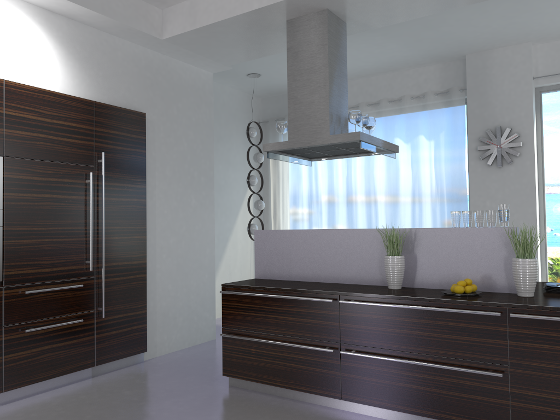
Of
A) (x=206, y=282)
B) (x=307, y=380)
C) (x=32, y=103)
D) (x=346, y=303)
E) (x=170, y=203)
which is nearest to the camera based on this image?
(x=346, y=303)

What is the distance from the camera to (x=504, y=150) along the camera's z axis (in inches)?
233

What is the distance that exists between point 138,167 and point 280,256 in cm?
172

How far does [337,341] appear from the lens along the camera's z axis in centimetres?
346

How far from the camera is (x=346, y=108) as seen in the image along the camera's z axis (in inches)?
175

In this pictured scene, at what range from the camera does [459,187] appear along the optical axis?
20.7ft

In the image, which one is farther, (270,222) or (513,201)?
(270,222)

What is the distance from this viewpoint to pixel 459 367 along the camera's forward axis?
9.70 ft

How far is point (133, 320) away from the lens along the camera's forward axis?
185 inches

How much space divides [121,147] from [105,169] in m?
0.29

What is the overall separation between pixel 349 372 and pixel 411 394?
0.45 metres

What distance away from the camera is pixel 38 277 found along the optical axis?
12.9 ft

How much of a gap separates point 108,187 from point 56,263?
2.78 feet

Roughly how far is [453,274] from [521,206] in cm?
293

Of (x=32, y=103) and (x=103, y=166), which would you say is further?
(x=103, y=166)

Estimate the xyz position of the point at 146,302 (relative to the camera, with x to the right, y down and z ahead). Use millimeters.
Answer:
(-1336, 921, 4845)

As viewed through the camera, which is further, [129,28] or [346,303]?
[129,28]

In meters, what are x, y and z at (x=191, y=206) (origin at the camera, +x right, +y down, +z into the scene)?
(-1.00, -0.03, 5.51)

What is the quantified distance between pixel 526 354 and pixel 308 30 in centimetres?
306

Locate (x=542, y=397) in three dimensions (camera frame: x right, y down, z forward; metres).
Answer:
(1.48, 1.06, 2.75)

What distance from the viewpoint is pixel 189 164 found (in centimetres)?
550

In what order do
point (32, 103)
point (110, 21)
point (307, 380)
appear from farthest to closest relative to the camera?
point (110, 21)
point (32, 103)
point (307, 380)

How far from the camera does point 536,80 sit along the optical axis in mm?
5913
